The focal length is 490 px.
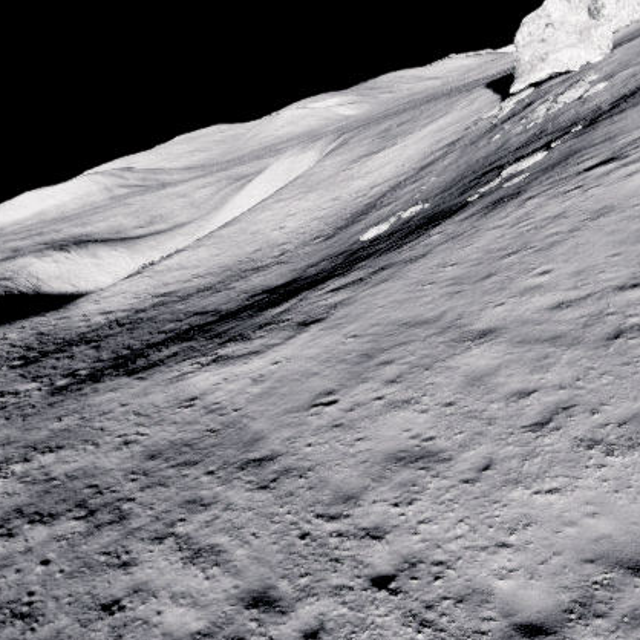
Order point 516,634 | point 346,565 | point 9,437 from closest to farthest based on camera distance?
point 516,634, point 346,565, point 9,437

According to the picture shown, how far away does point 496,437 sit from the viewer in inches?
377

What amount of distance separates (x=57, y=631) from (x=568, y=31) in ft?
167

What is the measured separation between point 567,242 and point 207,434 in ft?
39.1

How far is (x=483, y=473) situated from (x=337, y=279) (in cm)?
1600

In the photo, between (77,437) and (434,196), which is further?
(434,196)

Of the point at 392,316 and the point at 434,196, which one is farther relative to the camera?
the point at 434,196

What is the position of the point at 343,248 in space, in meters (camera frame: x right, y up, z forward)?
(1.37, 4.49, 32.38)

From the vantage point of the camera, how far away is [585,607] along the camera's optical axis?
6.36 m

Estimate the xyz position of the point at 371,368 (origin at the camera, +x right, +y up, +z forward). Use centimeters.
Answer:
(138, -140, 1391)

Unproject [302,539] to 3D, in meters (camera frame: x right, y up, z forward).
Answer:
(-0.36, -4.26, 9.19)

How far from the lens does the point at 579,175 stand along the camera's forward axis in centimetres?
1909

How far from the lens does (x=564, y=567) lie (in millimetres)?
6907

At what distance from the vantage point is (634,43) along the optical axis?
39452 millimetres

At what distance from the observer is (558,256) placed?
14.5 meters

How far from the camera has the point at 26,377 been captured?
107ft

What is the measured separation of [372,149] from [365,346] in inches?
2013

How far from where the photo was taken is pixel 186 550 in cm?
1014

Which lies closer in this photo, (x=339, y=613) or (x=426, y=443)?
(x=339, y=613)

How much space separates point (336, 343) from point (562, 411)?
808 cm

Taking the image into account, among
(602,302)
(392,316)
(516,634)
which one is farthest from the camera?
(392,316)

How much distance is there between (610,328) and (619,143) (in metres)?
12.5

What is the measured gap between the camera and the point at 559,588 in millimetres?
6677
